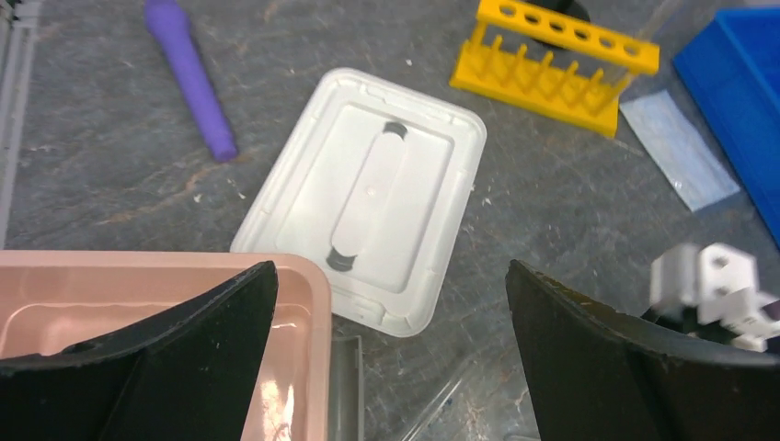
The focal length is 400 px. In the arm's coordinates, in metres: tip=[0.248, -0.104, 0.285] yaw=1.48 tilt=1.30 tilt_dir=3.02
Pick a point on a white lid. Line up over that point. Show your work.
White lid: pixel (359, 207)
Where the gripper would land: (361, 349)
Offset right in the image ≈ -0.008 m
Offset up in the image ≈ 0.155 m
Image right, in the arm's axes = (cos(yaw), sin(yaw)) = (cos(1.48), sin(1.48)) = (0.091, 0.996)
Image up, in the arm's axes = (-sin(yaw), cos(yaw)) = (-0.996, 0.091)
Move = offset right · image right + offset up · image up = -0.008 · (0.091, 0.996) + 0.155 · (-0.996, 0.091) = (-0.155, 0.006) m
New position = tip + move = (0.248, -0.104) + (-0.155, 0.006) = (0.093, -0.098) m
Distance to move = √((-0.155)² + 0.006²) = 0.155 m
Lined up before the move (within 0.02 m)? 0.155 ≥ 0.02, so no
